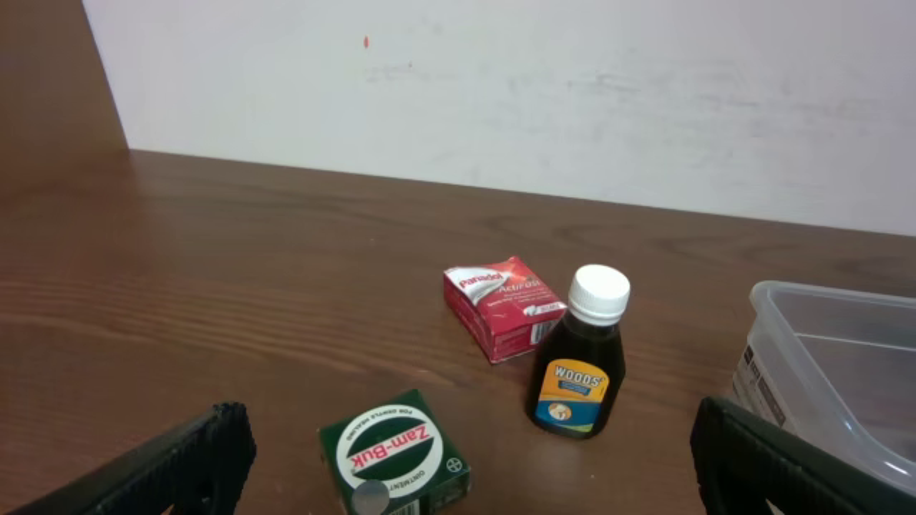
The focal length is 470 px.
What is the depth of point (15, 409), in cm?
28.0
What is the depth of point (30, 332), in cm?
33.6
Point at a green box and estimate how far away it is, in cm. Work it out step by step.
Position in the image: (387, 448)
Edges: (338, 487), (448, 439)
Span in pixels = sqrt((448 - 338)^2 + (487 - 439)^2) = 120 px
Physical span: about 6.1 cm
Distance = focal length * physical span / span in pixels = 470 * 6.1 / 120 = 23.9 cm
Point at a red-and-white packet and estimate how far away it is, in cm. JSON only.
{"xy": [504, 302], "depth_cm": 34.8}
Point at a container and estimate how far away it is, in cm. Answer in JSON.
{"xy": [845, 415], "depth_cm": 19.0}
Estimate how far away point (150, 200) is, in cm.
52.9
